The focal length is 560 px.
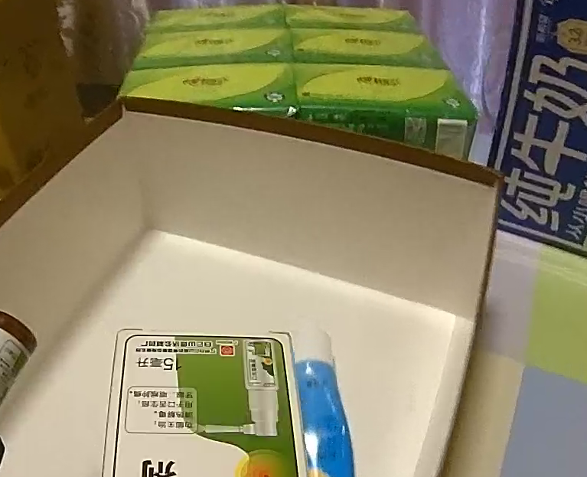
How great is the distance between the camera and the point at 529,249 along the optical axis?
1.437 ft

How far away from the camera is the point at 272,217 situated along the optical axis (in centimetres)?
38.8

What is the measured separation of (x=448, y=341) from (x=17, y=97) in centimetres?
91.7

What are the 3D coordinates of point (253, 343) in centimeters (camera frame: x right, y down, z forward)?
(-1.1, 2.9, 15.9)

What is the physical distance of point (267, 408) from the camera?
142 millimetres

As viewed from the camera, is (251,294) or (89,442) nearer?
(89,442)

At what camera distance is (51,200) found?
1.048 feet

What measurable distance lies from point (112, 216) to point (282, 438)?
28.8 cm

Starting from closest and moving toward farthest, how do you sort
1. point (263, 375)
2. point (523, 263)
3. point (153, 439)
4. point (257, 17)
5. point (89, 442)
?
point (153, 439) → point (263, 375) → point (89, 442) → point (523, 263) → point (257, 17)

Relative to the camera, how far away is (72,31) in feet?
5.18

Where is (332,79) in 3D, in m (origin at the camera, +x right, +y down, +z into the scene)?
(0.032, -0.123, 0.428)

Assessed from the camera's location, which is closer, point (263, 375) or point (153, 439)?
point (153, 439)

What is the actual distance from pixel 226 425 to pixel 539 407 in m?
0.26

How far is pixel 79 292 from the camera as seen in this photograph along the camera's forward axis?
36.6 cm

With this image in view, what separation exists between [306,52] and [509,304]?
0.837ft

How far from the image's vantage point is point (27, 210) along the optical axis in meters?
0.30

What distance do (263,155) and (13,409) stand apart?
0.731 ft

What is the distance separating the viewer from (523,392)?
335mm

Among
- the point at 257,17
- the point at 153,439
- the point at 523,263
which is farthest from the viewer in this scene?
the point at 257,17

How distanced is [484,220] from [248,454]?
0.771ft

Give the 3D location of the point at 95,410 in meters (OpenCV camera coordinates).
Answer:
(-0.118, 0.100, 0.316)

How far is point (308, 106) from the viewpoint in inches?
15.65

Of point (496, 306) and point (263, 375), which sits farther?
point (496, 306)
